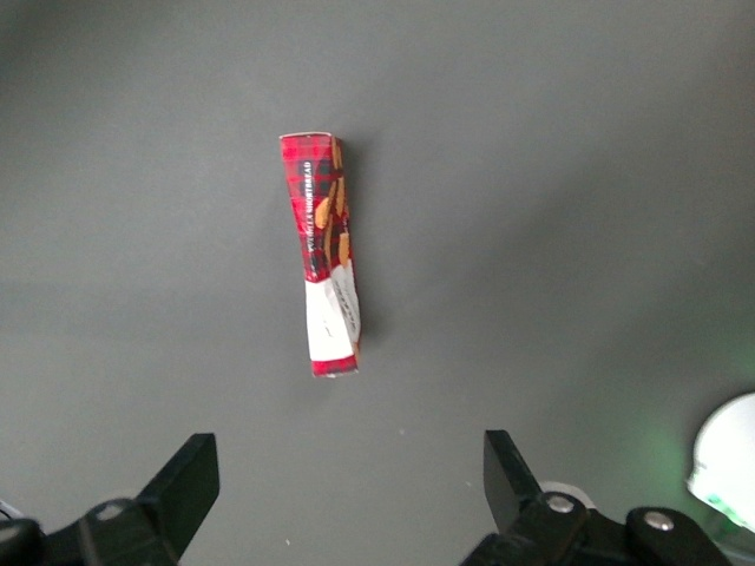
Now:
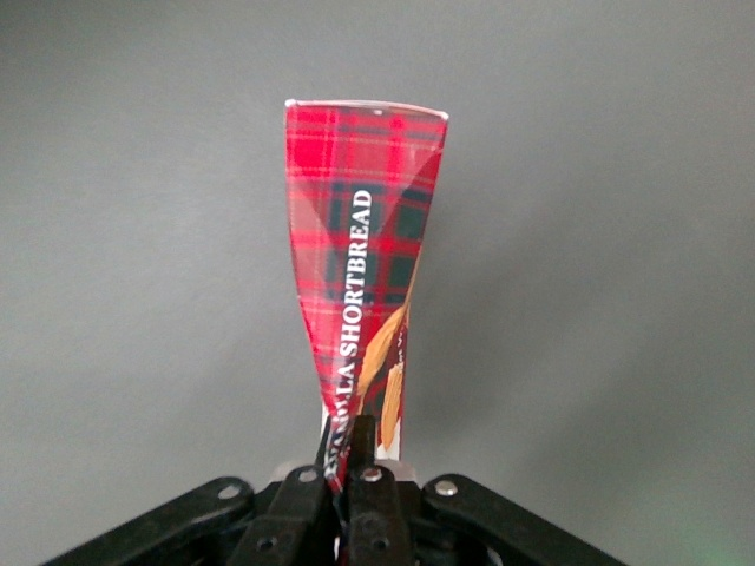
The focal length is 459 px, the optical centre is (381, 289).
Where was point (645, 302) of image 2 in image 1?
[568, 219]
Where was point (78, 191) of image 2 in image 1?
[123, 156]
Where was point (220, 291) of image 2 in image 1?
[231, 225]
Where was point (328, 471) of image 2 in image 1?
on the gripper
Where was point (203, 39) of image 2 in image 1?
[201, 31]
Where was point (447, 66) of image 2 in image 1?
[391, 35]
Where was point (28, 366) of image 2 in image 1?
[102, 286]
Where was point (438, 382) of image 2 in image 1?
[401, 289]
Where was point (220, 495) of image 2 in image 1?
on the gripper
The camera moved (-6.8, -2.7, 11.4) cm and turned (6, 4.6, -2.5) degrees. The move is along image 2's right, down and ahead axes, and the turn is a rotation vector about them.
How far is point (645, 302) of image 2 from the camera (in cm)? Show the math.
Match in image 1: (568, 219)
Lens distortion: small
Without the rotation = (568, 219) rotated by (-6, -4.6, 2.5) degrees = (526, 276)
Disparity in x = 526 - 645 = -119 px
Pixels from centre = 526 - 381 = 145 px
Depth = (focal length * move right - pixels from centre * move ahead) / disparity = (459 * (-6.8) - 145 * 11.4) / (-119) = (-3121.2 - 1653) / (-119) = -4774.2 / (-119) = 40.1 cm
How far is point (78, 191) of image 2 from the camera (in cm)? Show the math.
Match in image 1: (123, 156)
Lens distortion: small
Without the rotation = (123, 156) rotated by (-6, -4.6, 2.5) degrees = (85, 190)
Disparity in x = 85 - 78 = 7 px, too small to triangulate
Estimated depth: about 33.9 cm
